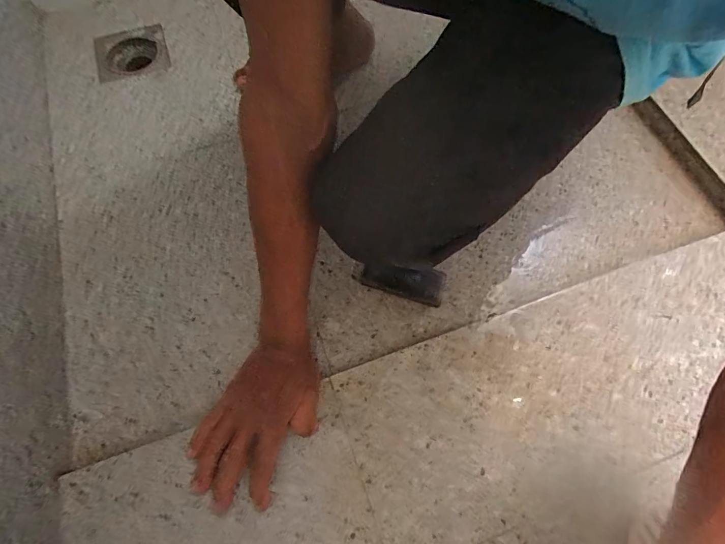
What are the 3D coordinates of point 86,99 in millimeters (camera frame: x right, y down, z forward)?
(-459, -287, 611)

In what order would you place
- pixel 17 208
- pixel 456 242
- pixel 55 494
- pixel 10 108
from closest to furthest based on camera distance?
pixel 456 242 < pixel 55 494 < pixel 17 208 < pixel 10 108

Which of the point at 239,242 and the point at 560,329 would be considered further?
the point at 239,242

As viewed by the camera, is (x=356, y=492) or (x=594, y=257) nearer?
(x=356, y=492)

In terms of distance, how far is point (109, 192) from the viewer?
0.544 meters

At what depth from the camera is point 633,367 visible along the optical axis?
42.6cm

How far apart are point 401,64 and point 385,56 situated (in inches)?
1.20

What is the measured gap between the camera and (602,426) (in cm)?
40.0

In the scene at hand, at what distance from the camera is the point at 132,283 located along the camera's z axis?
48.7 centimetres

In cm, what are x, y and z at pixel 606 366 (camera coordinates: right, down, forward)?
(28.3, 10.9, 42.6)

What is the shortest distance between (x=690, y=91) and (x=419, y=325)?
1.829 feet

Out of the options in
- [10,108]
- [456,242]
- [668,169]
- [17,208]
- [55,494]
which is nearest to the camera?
[456,242]

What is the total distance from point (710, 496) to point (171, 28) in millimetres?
925

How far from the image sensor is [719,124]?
0.556 metres

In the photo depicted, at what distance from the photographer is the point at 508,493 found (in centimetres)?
37.8

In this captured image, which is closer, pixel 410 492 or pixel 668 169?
pixel 410 492

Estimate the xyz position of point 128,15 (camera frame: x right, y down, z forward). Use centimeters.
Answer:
(-43.3, -47.5, 68.2)

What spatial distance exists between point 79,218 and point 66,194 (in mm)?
50

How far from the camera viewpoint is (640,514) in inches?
14.56

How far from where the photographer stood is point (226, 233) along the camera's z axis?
513 mm

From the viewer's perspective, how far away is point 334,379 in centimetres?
41.9

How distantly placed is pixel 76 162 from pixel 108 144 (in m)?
0.054

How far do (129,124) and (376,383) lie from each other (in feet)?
1.846
